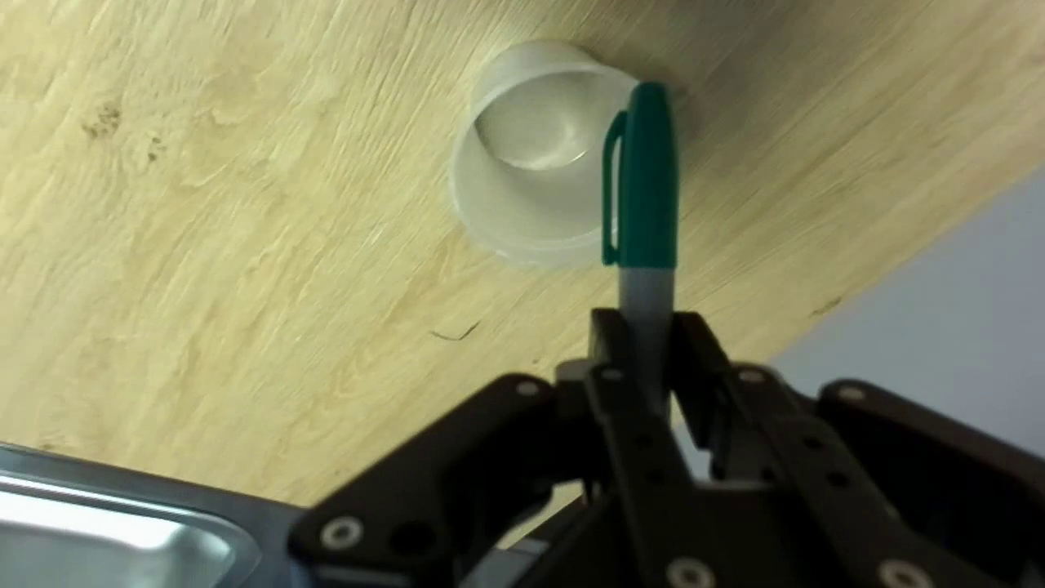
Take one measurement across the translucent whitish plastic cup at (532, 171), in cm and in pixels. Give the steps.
True size ≈ 11.7 cm
Endpoints: (514, 259), (561, 42)
Size in the image = sqrt((561 - 514)^2 + (259 - 42)^2) = 222 px
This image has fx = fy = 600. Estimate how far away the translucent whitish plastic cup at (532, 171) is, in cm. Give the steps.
Depth = focal length * true size / size in the image = 600 * 11.7 / 222 = 31.6 cm
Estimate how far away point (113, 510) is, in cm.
53.4
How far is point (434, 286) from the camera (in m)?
0.431
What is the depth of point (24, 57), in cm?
30.0
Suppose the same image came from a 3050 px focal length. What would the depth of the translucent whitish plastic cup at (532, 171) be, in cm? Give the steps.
Depth = focal length * true size / size in the image = 3050 * 11.7 / 222 = 160.7 cm
